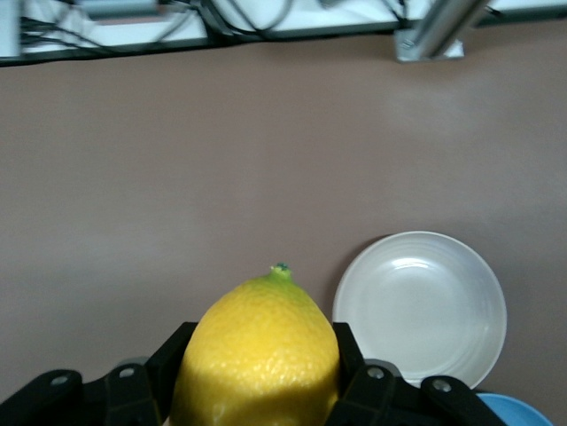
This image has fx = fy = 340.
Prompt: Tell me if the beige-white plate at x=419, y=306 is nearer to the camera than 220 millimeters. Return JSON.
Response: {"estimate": false}

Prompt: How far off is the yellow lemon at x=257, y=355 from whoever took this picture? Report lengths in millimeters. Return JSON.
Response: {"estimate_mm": 115}

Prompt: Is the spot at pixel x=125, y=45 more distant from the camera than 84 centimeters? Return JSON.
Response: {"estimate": false}

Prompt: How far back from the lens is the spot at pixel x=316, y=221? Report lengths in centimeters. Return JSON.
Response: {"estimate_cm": 42.3}

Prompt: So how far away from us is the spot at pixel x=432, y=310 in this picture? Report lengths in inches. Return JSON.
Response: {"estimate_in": 16.1}

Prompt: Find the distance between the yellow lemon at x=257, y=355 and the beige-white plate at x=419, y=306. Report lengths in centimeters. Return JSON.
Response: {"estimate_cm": 34.5}

